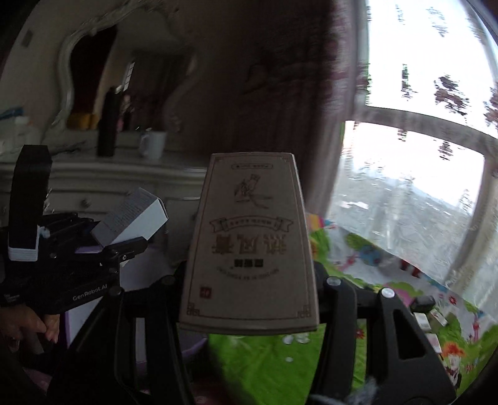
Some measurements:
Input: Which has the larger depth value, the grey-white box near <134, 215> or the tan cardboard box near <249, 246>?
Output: The grey-white box
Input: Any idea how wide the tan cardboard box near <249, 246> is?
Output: 5.4 cm
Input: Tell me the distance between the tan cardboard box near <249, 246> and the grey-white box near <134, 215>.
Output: 14.4 cm
